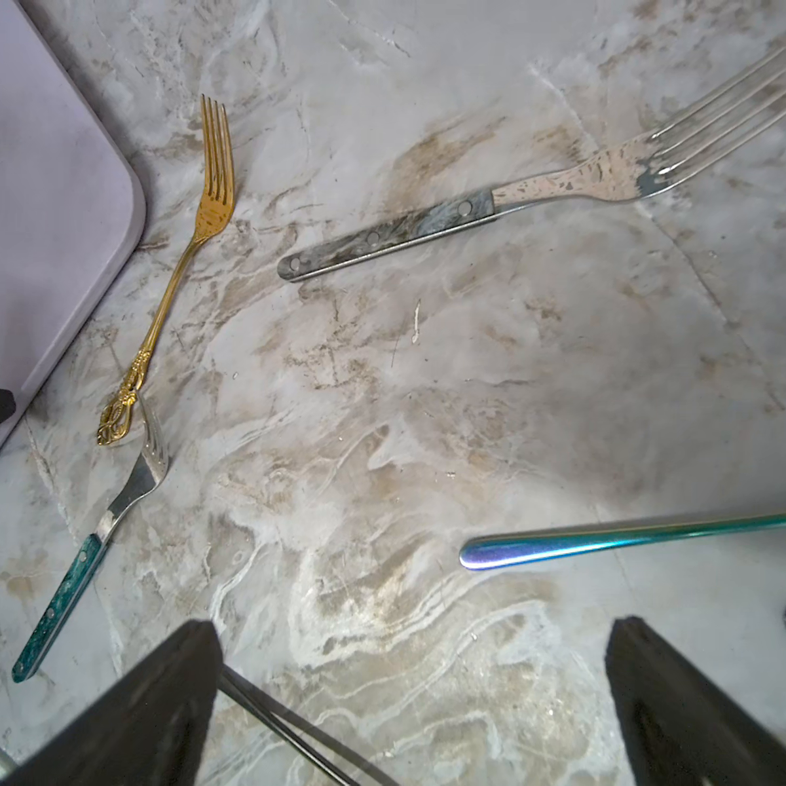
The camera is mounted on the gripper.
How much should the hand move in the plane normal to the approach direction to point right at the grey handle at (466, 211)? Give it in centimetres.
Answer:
Right: 2.1 cm, then up: 6.7 cm
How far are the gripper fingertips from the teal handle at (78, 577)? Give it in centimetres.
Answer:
Roughly 27.6 cm
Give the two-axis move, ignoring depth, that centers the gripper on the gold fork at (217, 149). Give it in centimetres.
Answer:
Left: 11.9 cm, then up: 9.1 cm
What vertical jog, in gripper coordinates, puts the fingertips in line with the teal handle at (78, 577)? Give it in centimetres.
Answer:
Down: 12.8 cm
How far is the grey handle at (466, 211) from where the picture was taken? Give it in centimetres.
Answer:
Roughly 19.8 cm
